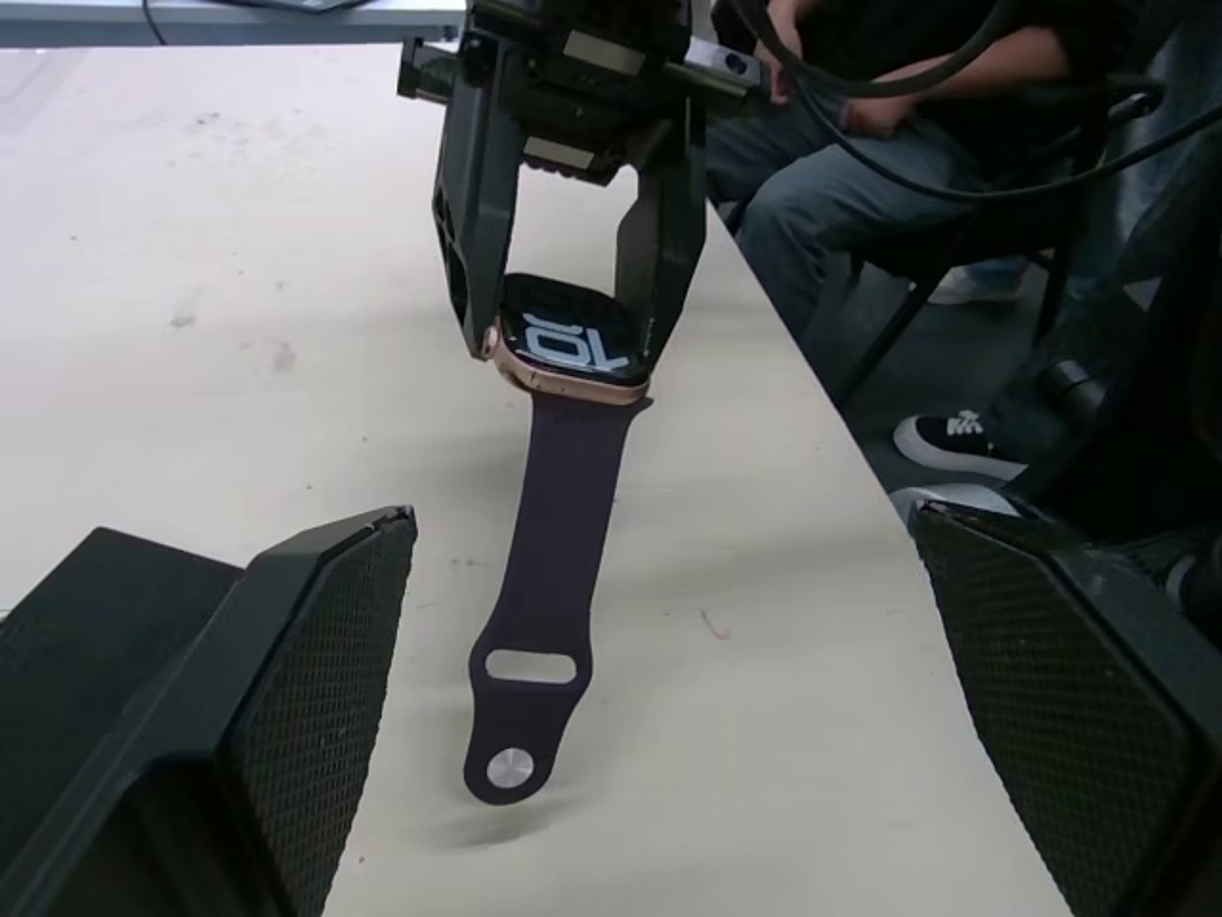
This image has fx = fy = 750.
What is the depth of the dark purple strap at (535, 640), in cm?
16.3
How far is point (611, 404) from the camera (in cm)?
16.0
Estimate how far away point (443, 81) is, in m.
0.194
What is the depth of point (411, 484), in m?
0.246
